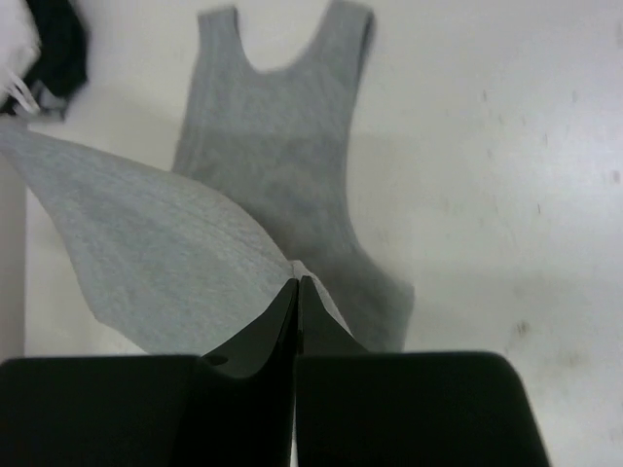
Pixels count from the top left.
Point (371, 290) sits 0.306 meters from the camera.
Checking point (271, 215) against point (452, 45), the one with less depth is point (452, 45).
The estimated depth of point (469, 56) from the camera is 0.267 meters.
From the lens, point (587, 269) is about 0.233 meters away.
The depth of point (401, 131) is 0.292 meters.
